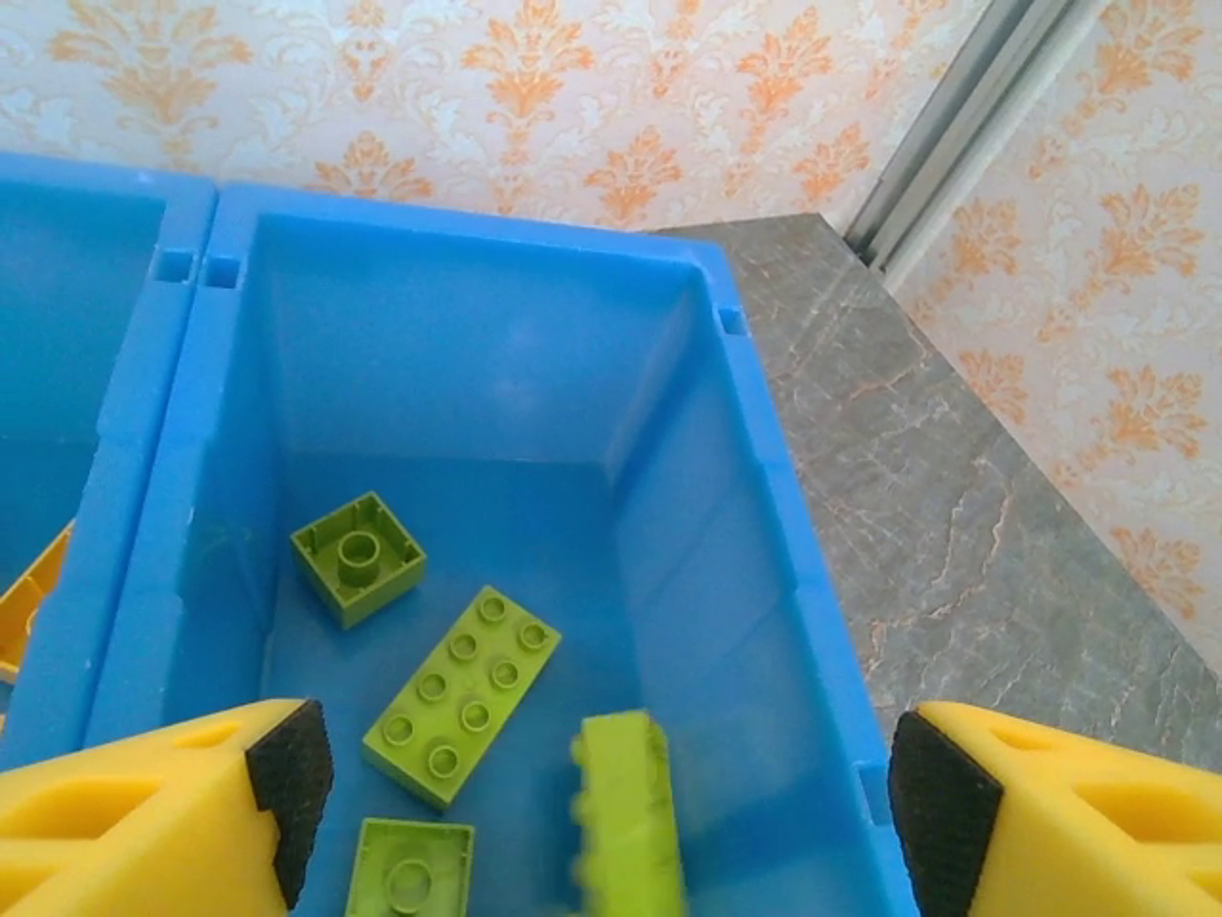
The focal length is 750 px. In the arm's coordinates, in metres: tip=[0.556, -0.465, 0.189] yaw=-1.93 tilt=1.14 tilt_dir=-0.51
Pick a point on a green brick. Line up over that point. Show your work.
Green brick: at (413, 864)
Where the gripper would land: (456, 904)
Offset right in the image ≈ -0.013 m
Offset up in the image ≈ 0.009 m
Image right, in the arm's axes = (cos(yaw), sin(yaw)) = (cos(-1.93), sin(-1.93)) = (-0.352, -0.936)
Image up, in the arm's axes = (-sin(yaw), cos(yaw)) = (0.936, -0.352)
Move = offset right × image right + offset up × image up = -0.013 × (-0.352, -0.936) + 0.009 × (0.936, -0.352) = (0.013, 0.009) m
New position = tip + move = (0.556, -0.465) + (0.013, 0.009) = (0.569, -0.456) m
Distance to move = √(0.013² + 0.009²) = 0.016 m
Lined up to begin with (within 0.02 m)? 0.016 < 0.02, so yes
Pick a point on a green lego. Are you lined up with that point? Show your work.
Green lego: at (447, 715)
Where the gripper would land: (456, 904)
Offset right in the image ≈ -0.010 m
Offset up in the image ≈ 0.049 m
Image right, in the arm's axes = (cos(yaw), sin(yaw)) = (cos(-1.93), sin(-1.93)) = (-0.352, -0.936)
Image up, in the arm's axes = (-sin(yaw), cos(yaw)) = (0.936, -0.352)
Move = offset right × image right + offset up × image up = -0.010 × (-0.352, -0.936) + 0.049 × (0.936, -0.352) = (0.049, -0.008) m
New position = tip + move = (0.556, -0.465) + (0.049, -0.008) = (0.605, -0.473) m
Distance to move = √(0.049² + (-0.008)²) = 0.050 m
Lined up (within 0.02 m)? 0.050 ≥ 0.02, so no
